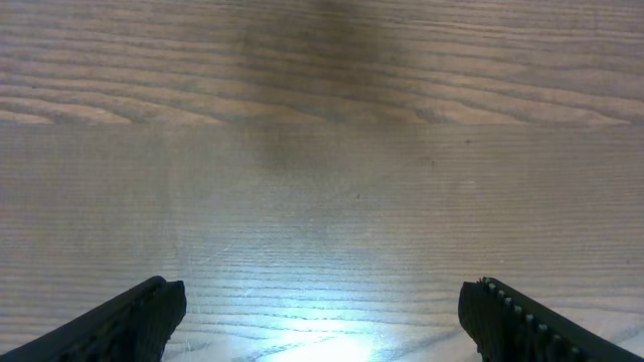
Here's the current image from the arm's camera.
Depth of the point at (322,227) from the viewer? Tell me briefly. That's 27.8 centimetres.
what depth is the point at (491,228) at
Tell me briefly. 29.0 centimetres, roughly.
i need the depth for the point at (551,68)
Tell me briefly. Approximately 30.1 centimetres.
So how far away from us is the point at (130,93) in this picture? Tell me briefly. Looks like 26.8 centimetres.
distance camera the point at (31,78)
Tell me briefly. It's about 26.2 centimetres away.
